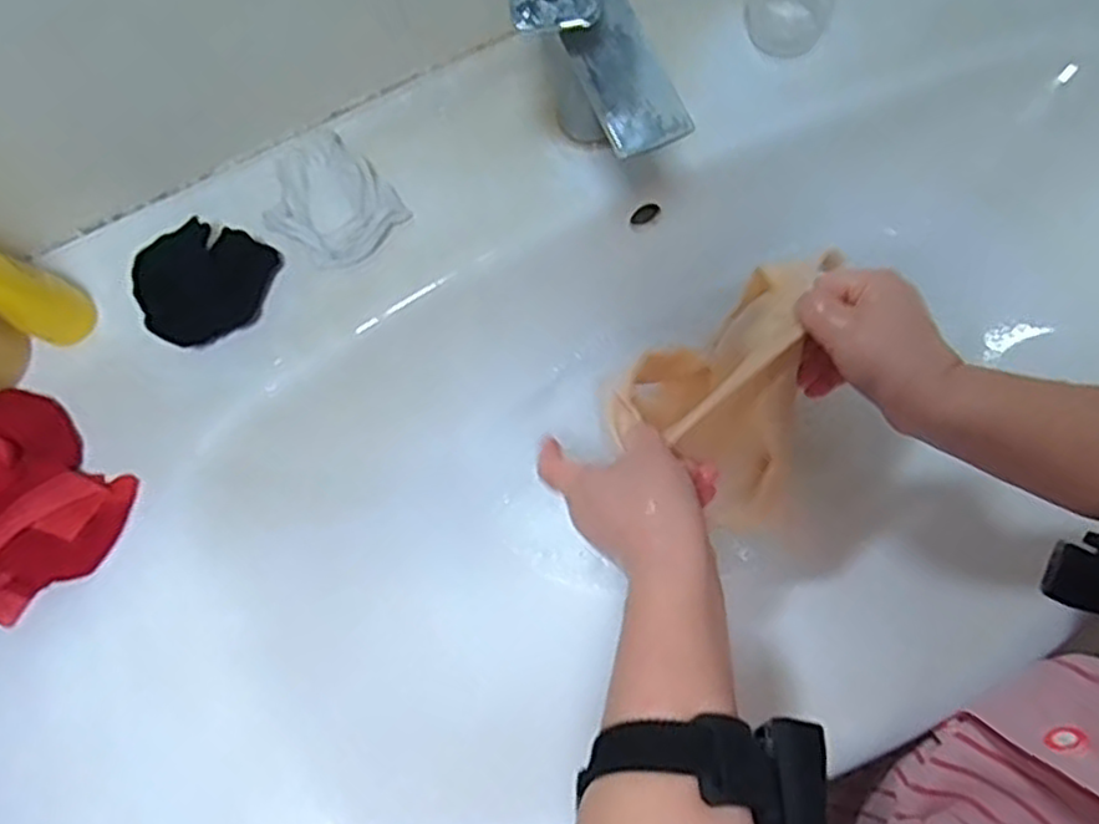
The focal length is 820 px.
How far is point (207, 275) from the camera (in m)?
0.497
